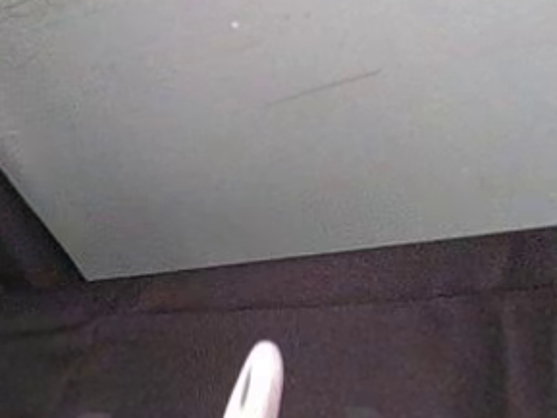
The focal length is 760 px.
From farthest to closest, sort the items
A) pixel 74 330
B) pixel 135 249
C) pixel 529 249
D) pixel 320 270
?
pixel 135 249 → pixel 74 330 → pixel 320 270 → pixel 529 249

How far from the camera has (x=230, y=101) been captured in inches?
31.04

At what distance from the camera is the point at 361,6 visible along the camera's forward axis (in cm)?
67.7

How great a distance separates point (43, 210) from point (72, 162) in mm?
119

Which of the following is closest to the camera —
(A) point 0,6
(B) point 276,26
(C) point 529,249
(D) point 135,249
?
(C) point 529,249

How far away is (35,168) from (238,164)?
28.8 centimetres

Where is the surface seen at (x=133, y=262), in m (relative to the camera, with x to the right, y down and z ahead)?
(-0.197, 0.073, 1.021)

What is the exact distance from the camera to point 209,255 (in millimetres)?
966

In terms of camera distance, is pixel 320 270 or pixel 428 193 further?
pixel 428 193

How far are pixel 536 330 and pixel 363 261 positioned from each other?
0.106 meters

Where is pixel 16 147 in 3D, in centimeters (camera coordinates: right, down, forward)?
(-33.4, -7.8, 93.4)

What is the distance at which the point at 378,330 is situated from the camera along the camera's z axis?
15.15 inches

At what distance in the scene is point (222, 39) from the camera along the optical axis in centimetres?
73.9

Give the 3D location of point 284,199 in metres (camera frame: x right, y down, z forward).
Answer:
(0.005, -0.012, 0.862)

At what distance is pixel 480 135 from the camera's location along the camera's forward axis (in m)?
0.736

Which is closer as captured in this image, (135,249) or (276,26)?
(276,26)

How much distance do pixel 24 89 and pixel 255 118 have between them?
0.286 metres

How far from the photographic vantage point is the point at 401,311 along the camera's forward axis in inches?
15.20

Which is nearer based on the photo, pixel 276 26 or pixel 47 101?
pixel 276 26

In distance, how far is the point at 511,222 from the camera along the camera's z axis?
797 mm

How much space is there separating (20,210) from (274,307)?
63.5 cm

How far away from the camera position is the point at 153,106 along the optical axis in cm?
82.3
